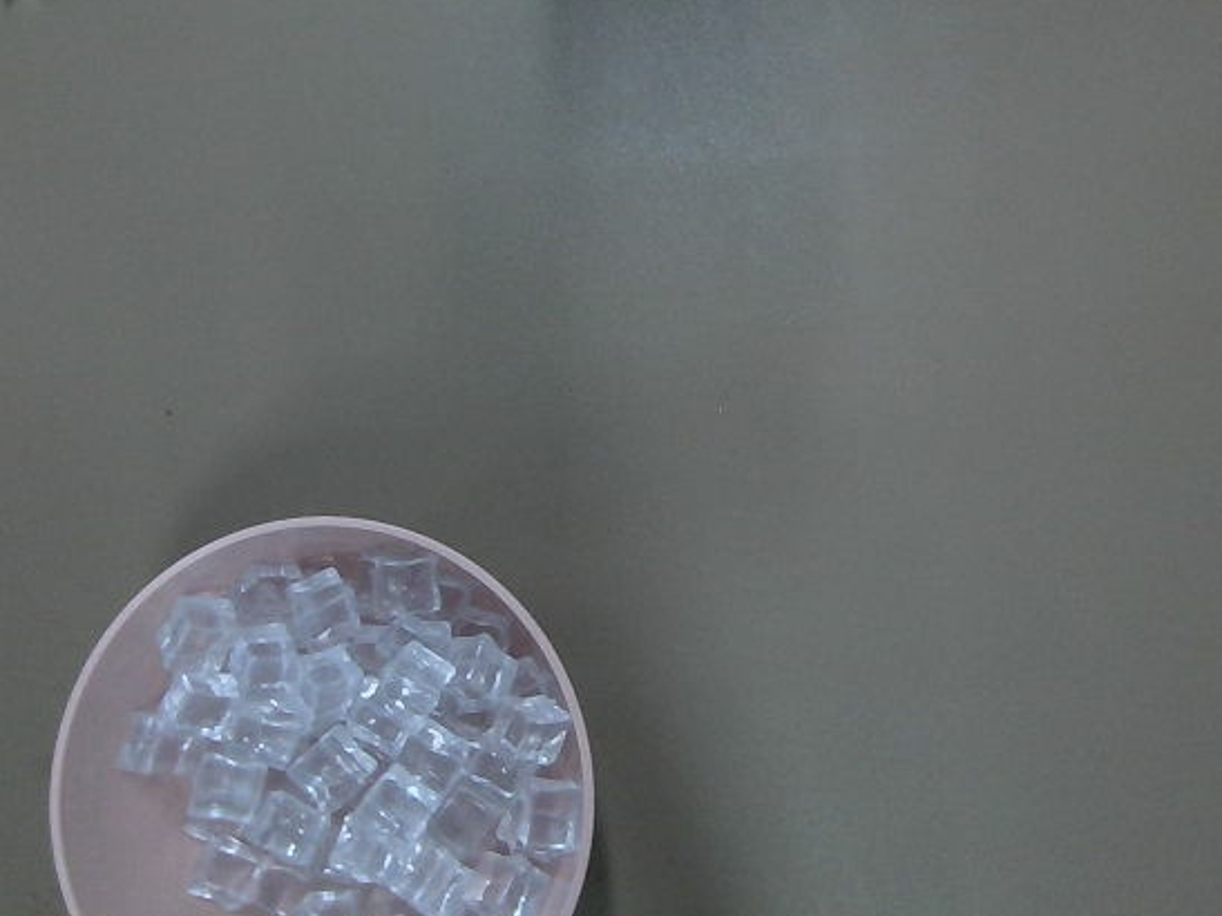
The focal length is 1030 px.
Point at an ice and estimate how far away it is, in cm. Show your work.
Location: (333, 767)
Opposite edges: (307, 796), (359, 744)
Size in the image = sqrt((359 - 307)^2 + (796 - 744)^2) = 74 px
Real size ≈ 2.9 cm
Distance = focal length * real size / size in the image = 1030 * 2.9 / 74 = 40.4 cm
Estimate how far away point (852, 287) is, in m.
0.472
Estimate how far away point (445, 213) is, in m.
0.489
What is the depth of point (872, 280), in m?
0.471
